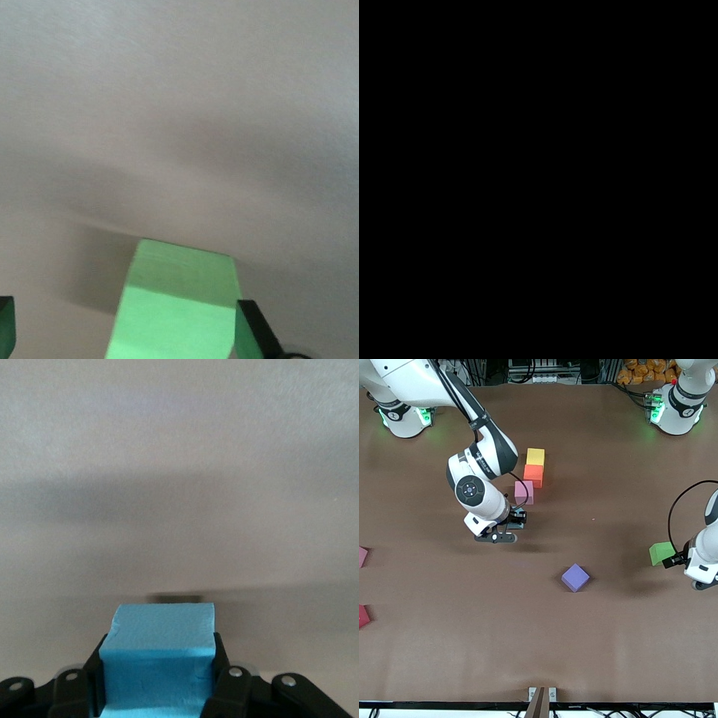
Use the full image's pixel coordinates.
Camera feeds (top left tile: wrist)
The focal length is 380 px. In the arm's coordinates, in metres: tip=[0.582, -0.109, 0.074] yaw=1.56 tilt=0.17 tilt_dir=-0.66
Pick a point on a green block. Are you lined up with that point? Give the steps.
Green block: pixel (175, 321)
Spot straight below the gripper: (132, 292)
Error right in the image ≈ 0.021 m
Error up in the image ≈ -0.015 m
Image right, in the arm's axes = (cos(yaw), sin(yaw)) = (cos(1.56), sin(1.56)) = (0.011, 1.000)
Image up, in the arm's axes = (-sin(yaw), cos(yaw)) = (-1.000, 0.011)
Move = error right * image right + error up * image up = 0.021 * (0.011, 1.000) + (-0.015) * (-1.000, 0.011) = (0.015, 0.021) m
Goal = tip + move = (0.582, -0.109) + (0.015, 0.021) = (0.597, -0.088) m
Length of the move = sqrt(0.015^2 + 0.021^2) = 0.026 m
Lined up (within 0.02 m)? 0.026 >= 0.02, so no
